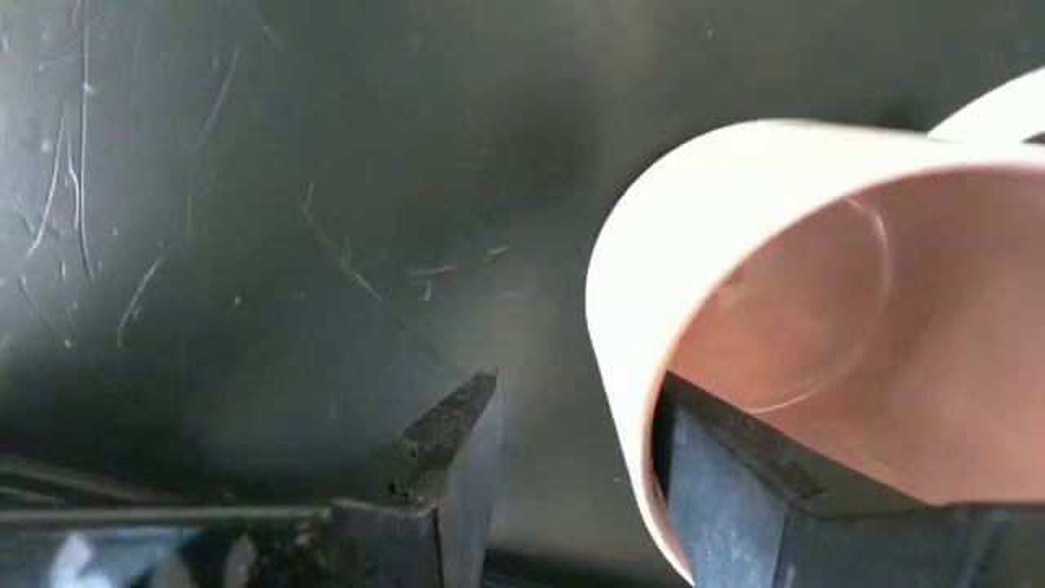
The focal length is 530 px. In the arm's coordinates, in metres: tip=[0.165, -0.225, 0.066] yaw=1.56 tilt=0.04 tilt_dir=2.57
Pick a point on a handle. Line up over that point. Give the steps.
Handle: at (1009, 100)
Going straight down, the gripper lands at: (554, 288)
Error right in the picture: about 0.125 m
Error up in the picture: about 0.058 m
Picture right, in the arm's axes = (cos(yaw), sin(yaw)) = (cos(1.56), sin(1.56)) = (0.011, 1.000)
Picture up, in the arm's axes = (-sin(yaw), cos(yaw)) = (-1.000, 0.011)
Move = error right * picture right + error up * picture up = 0.125 * (0.011, 1.000) + 0.058 * (-1.000, 0.011) = (-0.057, 0.126) m
Goal = tip + move = (0.165, -0.225) + (-0.057, 0.126) = (0.108, -0.099) m
Length of the move = sqrt((-0.057)^2 + 0.126^2) = 0.138 m
Already lined up (within 0.02 m)? 0.138 >= 0.02, so no
